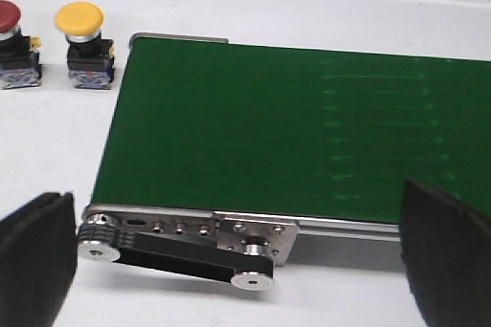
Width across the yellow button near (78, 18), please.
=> 0.037 m.
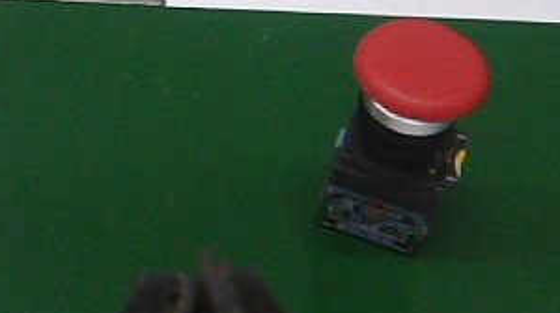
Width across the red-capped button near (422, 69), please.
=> 0.038 m.
